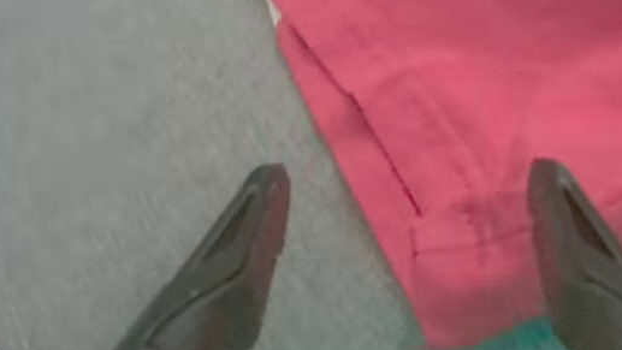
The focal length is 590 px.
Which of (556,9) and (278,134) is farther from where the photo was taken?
(278,134)

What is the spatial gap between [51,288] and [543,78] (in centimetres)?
15.1

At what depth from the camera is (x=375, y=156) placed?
0.148m

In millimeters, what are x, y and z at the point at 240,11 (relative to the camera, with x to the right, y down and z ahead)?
(-24, -56, 203)

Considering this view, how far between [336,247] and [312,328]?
21 millimetres

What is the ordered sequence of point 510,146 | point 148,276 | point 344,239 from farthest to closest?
point 148,276, point 344,239, point 510,146

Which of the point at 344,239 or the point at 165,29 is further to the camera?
the point at 165,29

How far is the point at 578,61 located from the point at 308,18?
0.079 m

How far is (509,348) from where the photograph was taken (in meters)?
0.128

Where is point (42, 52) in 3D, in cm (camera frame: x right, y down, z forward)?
(-9.9, -4.6, 23.2)

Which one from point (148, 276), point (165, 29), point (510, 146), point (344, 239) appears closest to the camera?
point (510, 146)

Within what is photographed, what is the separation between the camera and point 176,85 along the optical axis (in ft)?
0.652

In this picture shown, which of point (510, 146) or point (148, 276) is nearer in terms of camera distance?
point (510, 146)

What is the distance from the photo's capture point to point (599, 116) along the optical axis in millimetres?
118

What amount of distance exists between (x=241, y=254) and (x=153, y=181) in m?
0.103

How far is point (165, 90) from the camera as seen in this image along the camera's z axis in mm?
200

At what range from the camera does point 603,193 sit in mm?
102

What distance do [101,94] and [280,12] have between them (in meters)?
0.071

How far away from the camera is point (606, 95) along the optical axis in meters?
0.120

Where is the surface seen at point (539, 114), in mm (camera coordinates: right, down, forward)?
(51, -13, 126)

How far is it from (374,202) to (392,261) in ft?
0.051

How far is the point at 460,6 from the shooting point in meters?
0.150

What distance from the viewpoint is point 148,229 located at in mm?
180
